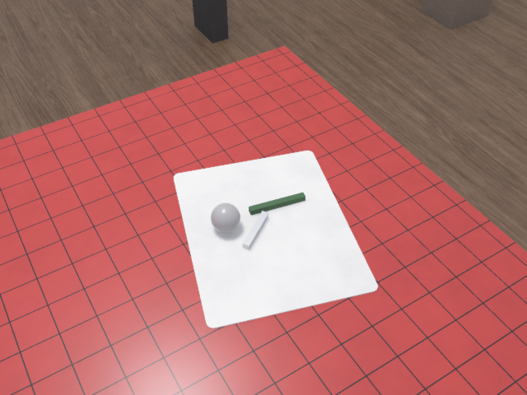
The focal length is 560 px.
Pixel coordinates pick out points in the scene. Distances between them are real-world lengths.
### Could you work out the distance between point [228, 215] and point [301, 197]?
13cm

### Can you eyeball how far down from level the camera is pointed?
47 deg

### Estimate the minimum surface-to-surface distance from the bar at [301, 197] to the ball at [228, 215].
2cm

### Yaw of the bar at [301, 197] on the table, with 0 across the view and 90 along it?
20 deg

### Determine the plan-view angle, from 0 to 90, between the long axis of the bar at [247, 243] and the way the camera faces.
24 deg

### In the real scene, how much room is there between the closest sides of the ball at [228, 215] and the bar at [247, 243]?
2cm

